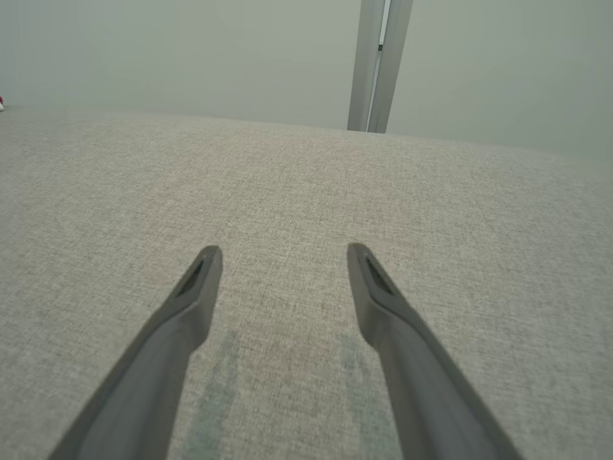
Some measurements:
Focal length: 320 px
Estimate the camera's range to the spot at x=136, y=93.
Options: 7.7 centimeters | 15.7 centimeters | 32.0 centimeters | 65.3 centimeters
65.3 centimeters
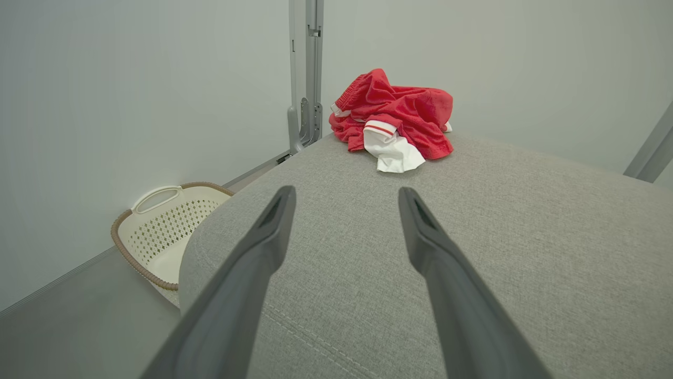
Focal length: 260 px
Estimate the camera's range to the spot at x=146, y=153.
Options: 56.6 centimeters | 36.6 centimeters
56.6 centimeters
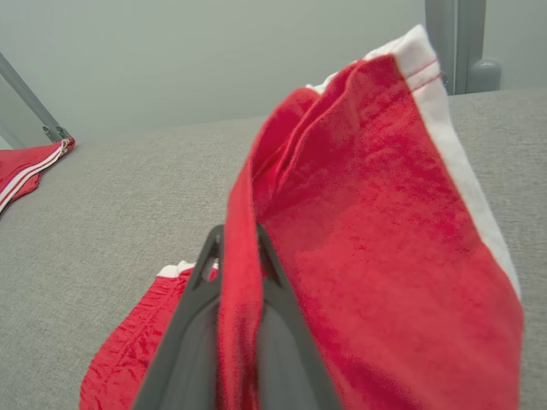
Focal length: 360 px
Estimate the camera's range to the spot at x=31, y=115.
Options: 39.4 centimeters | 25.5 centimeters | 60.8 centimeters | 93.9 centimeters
93.9 centimeters
